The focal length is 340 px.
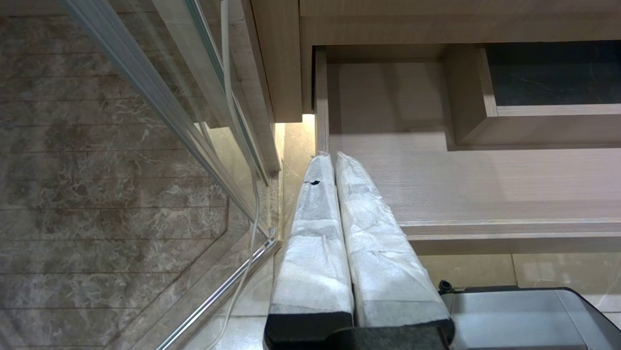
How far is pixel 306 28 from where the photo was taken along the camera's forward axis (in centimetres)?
48.2

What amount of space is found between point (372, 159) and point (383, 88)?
0.155 metres

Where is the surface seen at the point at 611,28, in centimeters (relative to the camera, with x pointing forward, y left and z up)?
(50.1, -43.5, 21.1)

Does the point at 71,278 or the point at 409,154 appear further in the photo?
the point at 71,278

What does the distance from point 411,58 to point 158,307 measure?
786mm

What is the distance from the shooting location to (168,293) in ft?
2.571

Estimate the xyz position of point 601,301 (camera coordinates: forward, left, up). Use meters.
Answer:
(0.807, -0.691, -0.301)

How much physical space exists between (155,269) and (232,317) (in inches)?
8.56

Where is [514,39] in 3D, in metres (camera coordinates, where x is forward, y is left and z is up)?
(0.521, -0.309, 0.205)

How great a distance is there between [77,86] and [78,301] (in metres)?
0.609

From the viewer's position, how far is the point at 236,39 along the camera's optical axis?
0.412 meters

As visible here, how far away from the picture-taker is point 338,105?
2.227 feet

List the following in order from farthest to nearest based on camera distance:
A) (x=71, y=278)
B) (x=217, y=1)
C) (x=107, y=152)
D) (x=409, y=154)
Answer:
(x=107, y=152) > (x=71, y=278) > (x=409, y=154) > (x=217, y=1)

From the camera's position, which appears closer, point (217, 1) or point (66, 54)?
point (217, 1)

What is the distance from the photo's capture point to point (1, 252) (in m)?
0.827

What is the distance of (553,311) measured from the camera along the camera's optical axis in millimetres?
578

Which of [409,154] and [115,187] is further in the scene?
[115,187]

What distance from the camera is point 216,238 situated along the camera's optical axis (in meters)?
0.834

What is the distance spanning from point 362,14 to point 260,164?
1.268 feet

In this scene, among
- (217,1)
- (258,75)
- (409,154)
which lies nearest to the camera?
(217,1)

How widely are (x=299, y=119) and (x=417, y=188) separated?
0.889 ft

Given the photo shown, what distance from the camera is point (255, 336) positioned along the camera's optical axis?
2.543 ft

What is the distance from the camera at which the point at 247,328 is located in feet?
2.568
